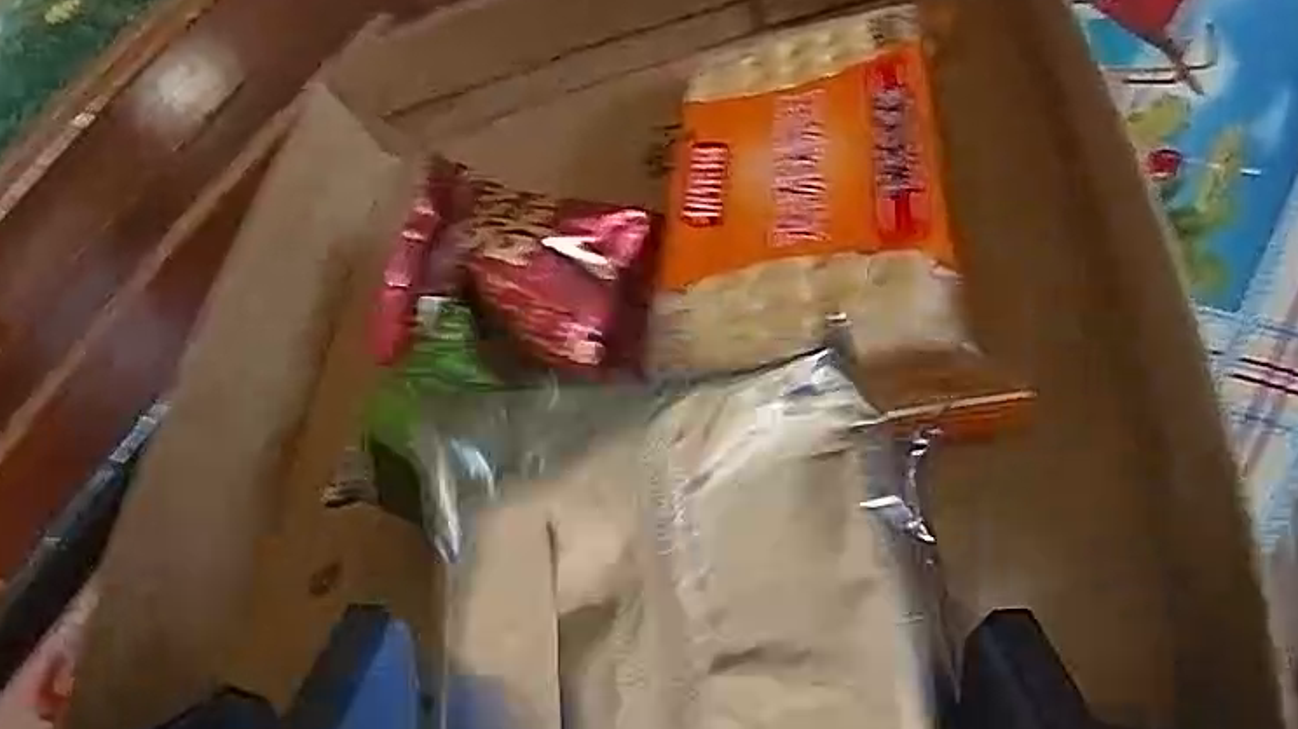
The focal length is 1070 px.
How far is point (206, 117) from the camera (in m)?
0.902
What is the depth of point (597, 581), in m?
0.125
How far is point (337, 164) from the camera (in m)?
0.304
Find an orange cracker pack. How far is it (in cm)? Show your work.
Location: (810, 206)
Edges: (669, 202), (942, 176)
Size in the image = sqrt((942 - 669)^2 + (202 - 176)^2) = 274 px
Actual size: about 5.4 cm
Distance = focal length * actual size / size in the image = 1070 * 5.4 / 274 = 21.1 cm
